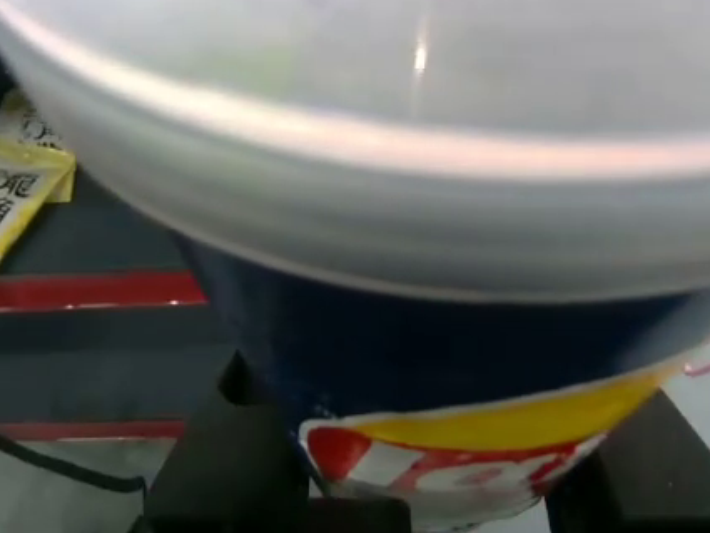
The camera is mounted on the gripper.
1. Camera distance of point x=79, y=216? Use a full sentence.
Point x=79, y=216 is at a depth of 0.639m.
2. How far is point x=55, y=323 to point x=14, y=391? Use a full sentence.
The 3D distance between point x=55, y=323 and point x=14, y=391 comes to 0.129m.
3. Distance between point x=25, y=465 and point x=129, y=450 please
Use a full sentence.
The estimated distance from point x=129, y=450 to point x=25, y=465 is 0.186m.
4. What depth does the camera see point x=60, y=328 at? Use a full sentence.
Point x=60, y=328 sits 0.998m from the camera.
